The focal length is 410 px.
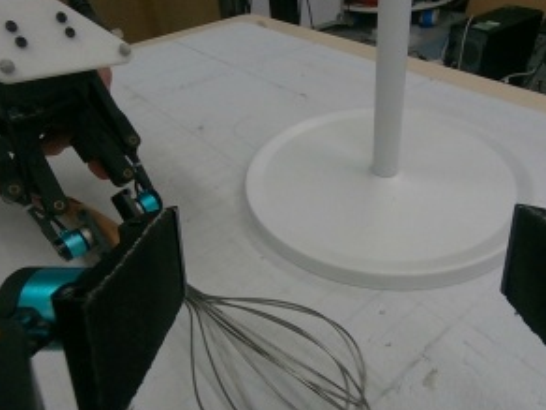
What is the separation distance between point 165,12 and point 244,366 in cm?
200.3

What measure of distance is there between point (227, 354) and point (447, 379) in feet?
0.35

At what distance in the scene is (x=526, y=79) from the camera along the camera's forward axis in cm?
150.9

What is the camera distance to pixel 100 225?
0.843 feet

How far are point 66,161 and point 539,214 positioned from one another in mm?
385

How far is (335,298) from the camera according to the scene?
22.3 centimetres

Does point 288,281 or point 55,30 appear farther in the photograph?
point 288,281

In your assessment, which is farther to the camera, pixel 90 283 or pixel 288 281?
pixel 288 281

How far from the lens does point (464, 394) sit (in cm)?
17.3

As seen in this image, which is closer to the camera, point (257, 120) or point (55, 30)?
point (55, 30)

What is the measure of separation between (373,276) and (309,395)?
7.2 centimetres

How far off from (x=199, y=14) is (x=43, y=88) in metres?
1.98

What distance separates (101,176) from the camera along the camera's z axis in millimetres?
275

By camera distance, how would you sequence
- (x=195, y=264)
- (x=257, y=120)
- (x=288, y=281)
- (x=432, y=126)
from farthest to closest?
(x=257, y=120) → (x=432, y=126) → (x=195, y=264) → (x=288, y=281)

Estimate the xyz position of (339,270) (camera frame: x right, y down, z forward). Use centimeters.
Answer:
(3.8, 3.7, 22.7)

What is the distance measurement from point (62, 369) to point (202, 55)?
474 millimetres

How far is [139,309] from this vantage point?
0.255 feet

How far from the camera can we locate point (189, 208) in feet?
0.99

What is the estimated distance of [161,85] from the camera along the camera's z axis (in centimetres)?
50.7

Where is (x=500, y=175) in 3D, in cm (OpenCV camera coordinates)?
(16.1, -2.1, 27.7)

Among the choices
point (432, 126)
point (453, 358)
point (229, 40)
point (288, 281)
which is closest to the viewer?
point (453, 358)

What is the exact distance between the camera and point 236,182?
32.3cm

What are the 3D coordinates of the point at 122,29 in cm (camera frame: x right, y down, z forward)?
(-64.9, -76.3, 181.4)
